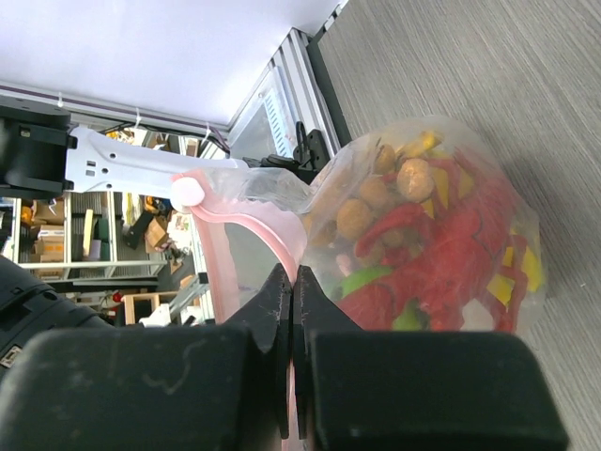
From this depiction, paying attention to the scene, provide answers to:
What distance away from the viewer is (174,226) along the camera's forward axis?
2419 mm

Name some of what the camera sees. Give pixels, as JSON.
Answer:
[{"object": "green fruit", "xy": [362, 280]}, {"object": "pink zipper", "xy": [246, 222]}]

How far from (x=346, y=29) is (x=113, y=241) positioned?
131.03 inches

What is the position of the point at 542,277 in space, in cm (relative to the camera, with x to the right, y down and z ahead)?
(20.5, 4.5, 31.1)

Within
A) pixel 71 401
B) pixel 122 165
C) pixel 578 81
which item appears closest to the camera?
pixel 71 401

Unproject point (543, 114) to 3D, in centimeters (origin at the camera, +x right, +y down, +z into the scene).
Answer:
(21.8, -10.0, 32.8)

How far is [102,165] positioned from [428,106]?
37.0cm

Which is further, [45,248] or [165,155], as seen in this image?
[45,248]

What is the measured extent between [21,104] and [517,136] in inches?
19.06

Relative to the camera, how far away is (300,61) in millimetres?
627

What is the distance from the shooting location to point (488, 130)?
1.208 feet

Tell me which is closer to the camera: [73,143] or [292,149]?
[73,143]

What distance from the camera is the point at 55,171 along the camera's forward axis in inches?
14.79

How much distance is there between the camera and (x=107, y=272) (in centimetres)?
337.9

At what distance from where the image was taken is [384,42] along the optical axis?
18.92 inches

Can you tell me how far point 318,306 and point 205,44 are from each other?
658 millimetres

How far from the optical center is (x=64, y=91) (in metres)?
0.645

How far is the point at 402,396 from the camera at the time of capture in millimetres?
31
